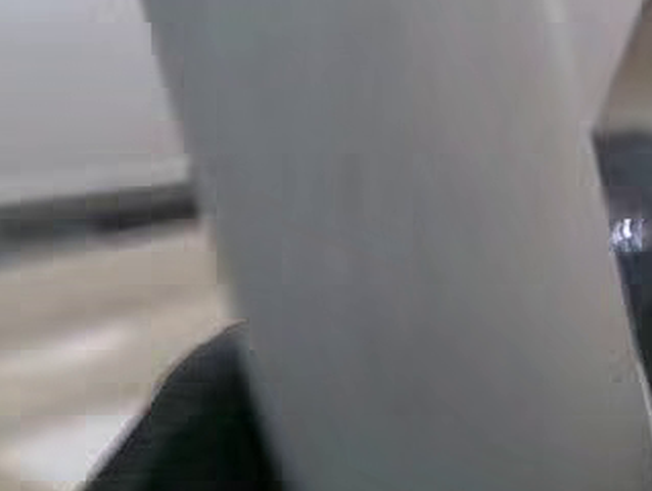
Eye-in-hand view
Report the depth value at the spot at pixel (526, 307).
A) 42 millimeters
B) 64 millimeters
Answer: B)
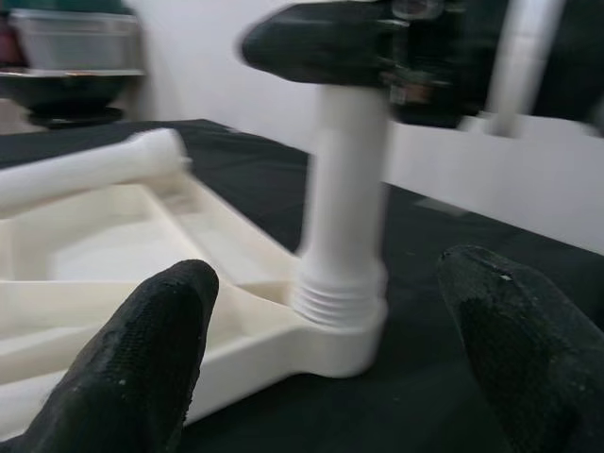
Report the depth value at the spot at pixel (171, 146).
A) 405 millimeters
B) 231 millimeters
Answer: A)
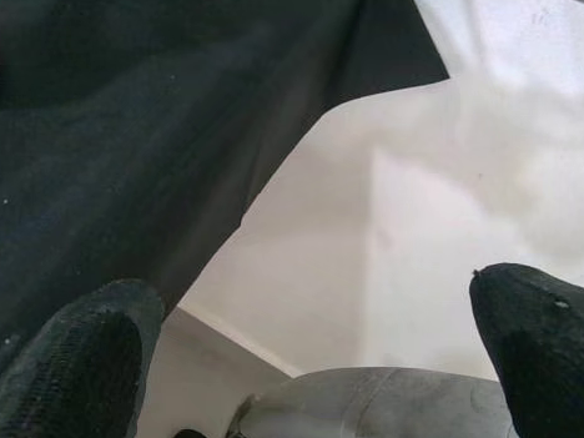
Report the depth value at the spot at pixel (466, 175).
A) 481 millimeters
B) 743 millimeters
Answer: A)
